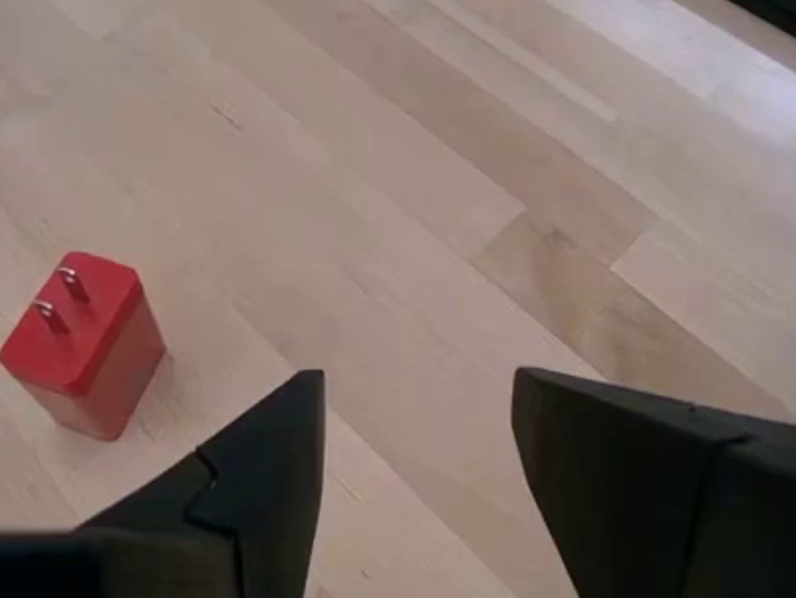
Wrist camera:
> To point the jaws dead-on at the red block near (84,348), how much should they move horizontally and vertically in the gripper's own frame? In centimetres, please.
10.0cm left, 3.4cm down.
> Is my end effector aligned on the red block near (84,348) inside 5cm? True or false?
False.
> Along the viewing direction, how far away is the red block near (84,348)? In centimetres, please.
20.5cm.
